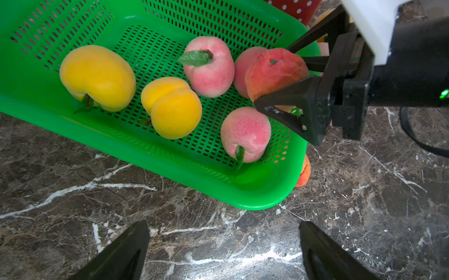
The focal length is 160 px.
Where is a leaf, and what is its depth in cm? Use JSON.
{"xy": [197, 58], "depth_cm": 21.4}
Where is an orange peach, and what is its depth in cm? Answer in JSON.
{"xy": [247, 57], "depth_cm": 23.7}
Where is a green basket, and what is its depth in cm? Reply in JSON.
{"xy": [147, 30], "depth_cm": 29.4}
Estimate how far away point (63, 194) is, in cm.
22.2
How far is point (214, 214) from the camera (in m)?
0.251
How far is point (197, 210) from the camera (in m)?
0.247
